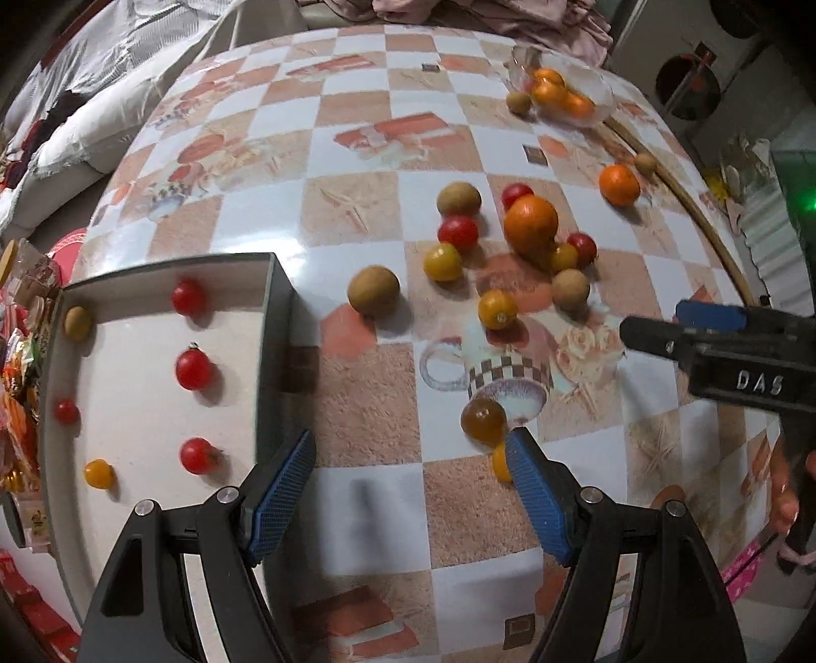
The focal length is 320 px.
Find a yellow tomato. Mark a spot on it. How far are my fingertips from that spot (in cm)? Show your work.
Where the fingertips would meet: at (410, 430), depth ≈ 13.1 cm
Yellow tomato: at (443, 261), depth ≈ 16.2 cm
Forward = object depth - fingertip depth = 16.2 - 13.1 = 3.1 cm
Right of the fingertips ≈ 1.7 cm
Down from the fingertips ≈ -8.1 cm
Total distance = sqrt(forward^2 + right^2 + down^2) = sqrt(3.1^2 + 1.7^2 + (-8.1)^2) = 8.8 cm
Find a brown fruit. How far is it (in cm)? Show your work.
Position in the image: (375, 286)
Edge pixels: (347, 290), (399, 290)
Apparent span = 399 - 347 = 52 px
Actual span ≈ 2.6 cm
Depth = focal length * actual span / apparent span = 320 * 2.6 / 52 = 16.0 cm
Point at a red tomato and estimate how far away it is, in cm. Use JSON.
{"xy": [460, 231], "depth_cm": 16.8}
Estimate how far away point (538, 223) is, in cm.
15.9
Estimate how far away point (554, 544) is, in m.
0.064
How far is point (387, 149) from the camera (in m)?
0.204
